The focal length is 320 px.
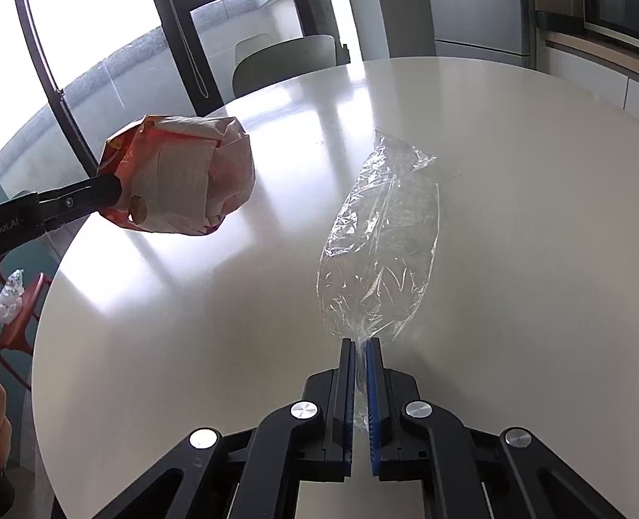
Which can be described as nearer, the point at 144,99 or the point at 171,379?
the point at 171,379

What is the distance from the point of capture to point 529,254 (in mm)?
153

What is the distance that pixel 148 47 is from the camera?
1414 millimetres

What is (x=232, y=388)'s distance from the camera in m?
0.148

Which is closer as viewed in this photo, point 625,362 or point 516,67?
point 625,362

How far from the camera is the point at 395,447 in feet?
0.219

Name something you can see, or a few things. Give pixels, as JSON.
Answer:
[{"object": "clear plastic film", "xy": [386, 232]}]

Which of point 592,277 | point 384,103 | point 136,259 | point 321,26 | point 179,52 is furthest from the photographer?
point 321,26

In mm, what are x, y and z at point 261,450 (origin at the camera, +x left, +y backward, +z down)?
(14, -63, 43)

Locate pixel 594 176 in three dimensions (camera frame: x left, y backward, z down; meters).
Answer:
(-0.215, -0.181, -0.070)

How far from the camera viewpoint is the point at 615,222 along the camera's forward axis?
146 mm

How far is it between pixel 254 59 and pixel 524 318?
51.54 inches

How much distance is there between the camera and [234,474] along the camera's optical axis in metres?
0.064

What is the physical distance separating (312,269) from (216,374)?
0.081 m

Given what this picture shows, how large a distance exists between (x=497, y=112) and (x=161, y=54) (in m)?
1.988

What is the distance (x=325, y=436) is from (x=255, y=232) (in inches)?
6.98

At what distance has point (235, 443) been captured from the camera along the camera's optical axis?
7.3 cm

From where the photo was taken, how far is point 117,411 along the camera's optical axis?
0.506 ft
